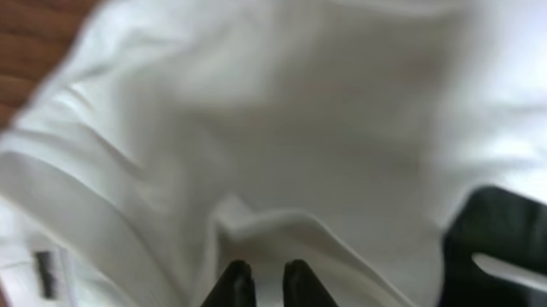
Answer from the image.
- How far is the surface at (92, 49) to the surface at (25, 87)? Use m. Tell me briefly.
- The surface at (92, 49) and the surface at (25, 87) are 0.026 m apart.
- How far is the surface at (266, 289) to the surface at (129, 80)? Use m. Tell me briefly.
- The surface at (266, 289) and the surface at (129, 80) are 0.074 m apart.
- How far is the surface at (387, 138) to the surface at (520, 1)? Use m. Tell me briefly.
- The surface at (387, 138) and the surface at (520, 1) are 0.058 m apart.
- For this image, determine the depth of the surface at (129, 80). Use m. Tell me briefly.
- The camera sees the surface at (129, 80) at a depth of 0.111 m.
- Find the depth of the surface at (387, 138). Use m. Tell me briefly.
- Along the camera's viewing axis, the surface at (387, 138) is 0.120 m out.
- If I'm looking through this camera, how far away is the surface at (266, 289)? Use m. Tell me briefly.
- The z-distance from the camera to the surface at (266, 289) is 0.116 m.
